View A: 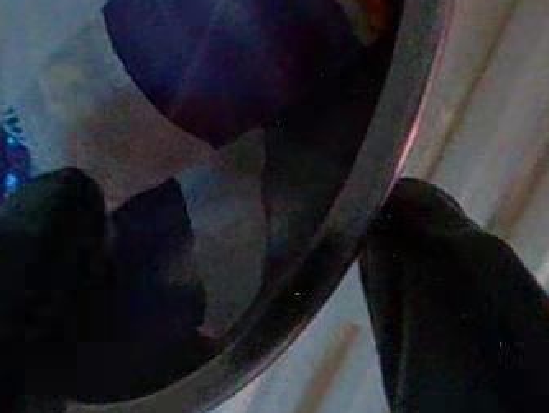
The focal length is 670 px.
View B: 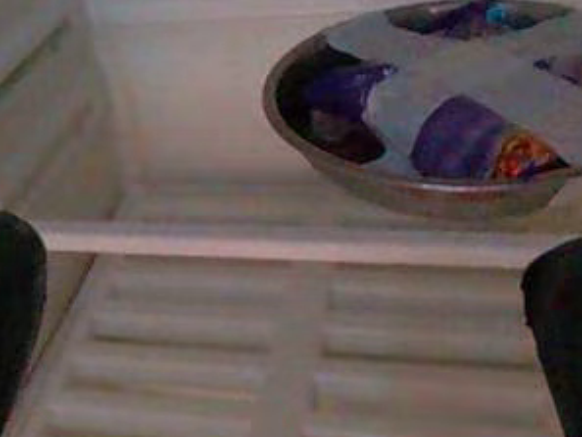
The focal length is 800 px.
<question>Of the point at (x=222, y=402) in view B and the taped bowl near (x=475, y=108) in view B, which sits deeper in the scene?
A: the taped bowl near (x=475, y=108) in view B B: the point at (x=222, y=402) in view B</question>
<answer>B</answer>
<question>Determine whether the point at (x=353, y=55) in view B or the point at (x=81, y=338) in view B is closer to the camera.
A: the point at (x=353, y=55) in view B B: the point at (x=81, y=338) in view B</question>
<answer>A</answer>
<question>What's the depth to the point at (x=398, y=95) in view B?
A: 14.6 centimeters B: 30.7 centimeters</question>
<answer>B</answer>
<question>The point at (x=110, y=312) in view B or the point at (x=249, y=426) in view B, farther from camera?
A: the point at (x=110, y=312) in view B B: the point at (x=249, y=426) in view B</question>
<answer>A</answer>
